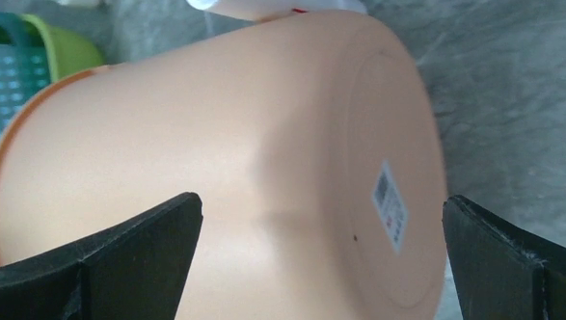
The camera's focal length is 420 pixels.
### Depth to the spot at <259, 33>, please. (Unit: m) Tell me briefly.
It's roughly 0.214 m from the lens.

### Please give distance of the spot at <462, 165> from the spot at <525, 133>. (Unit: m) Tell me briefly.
roughly 0.053 m

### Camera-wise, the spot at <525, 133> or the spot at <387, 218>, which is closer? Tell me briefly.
The spot at <387, 218> is nearer the lens.

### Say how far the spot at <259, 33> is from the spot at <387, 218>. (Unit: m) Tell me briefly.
I get 0.113 m.

